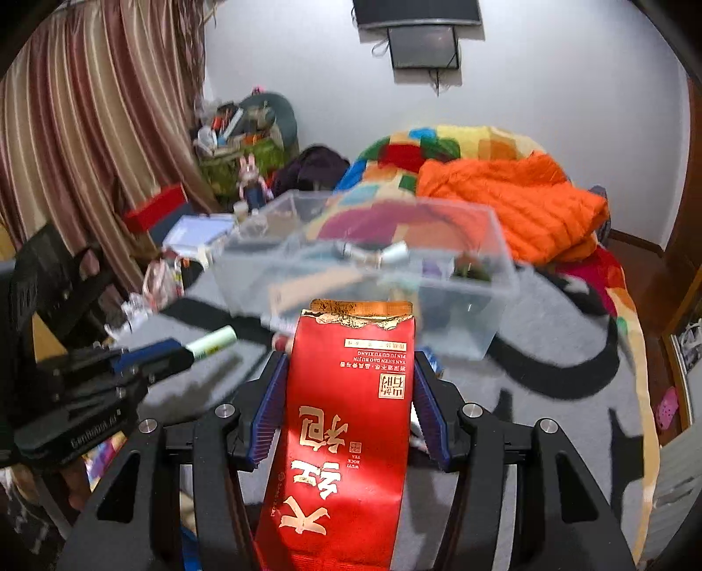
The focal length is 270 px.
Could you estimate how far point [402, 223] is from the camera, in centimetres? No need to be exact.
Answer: about 31 cm
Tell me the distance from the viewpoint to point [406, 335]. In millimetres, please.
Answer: about 115 mm
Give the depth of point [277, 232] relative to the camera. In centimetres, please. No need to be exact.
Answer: about 32 cm
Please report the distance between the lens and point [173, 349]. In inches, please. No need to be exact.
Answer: about 6 in
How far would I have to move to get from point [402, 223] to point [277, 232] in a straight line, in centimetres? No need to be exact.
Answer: about 15 cm
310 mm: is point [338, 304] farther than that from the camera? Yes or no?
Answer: no
